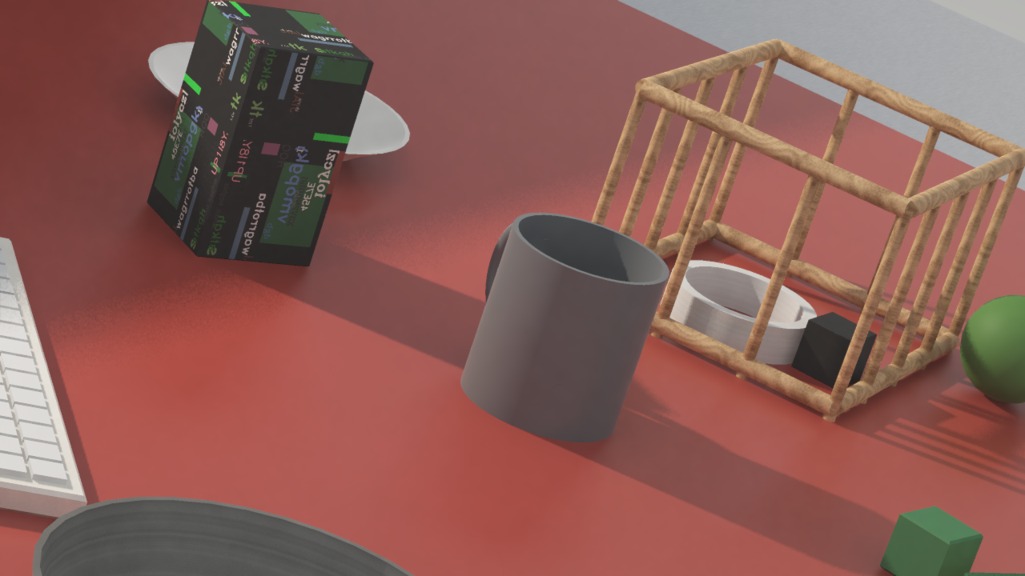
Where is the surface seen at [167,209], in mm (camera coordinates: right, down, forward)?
(-196, -45, 2012)

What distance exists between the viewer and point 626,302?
1875mm

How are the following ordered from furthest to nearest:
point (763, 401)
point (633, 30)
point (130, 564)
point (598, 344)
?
point (633, 30) > point (763, 401) > point (598, 344) > point (130, 564)

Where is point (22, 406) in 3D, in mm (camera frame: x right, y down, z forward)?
(-232, 56, 1679)

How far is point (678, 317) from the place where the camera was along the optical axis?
2.118 m

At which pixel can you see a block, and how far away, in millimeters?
(930, 545), 1851 millimeters

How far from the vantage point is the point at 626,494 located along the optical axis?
1.858 m

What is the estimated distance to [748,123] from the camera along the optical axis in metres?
2.268

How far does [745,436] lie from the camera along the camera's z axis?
6.529ft

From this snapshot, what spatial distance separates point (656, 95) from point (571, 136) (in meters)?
0.350

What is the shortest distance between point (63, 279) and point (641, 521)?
0.336 metres

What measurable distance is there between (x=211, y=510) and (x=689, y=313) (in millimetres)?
637

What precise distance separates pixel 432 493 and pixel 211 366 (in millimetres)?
146

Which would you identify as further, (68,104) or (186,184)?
(68,104)

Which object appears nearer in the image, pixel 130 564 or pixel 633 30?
pixel 130 564

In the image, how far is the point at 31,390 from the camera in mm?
1703

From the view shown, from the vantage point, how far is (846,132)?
8.652 ft

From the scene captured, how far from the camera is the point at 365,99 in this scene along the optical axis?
2.273m
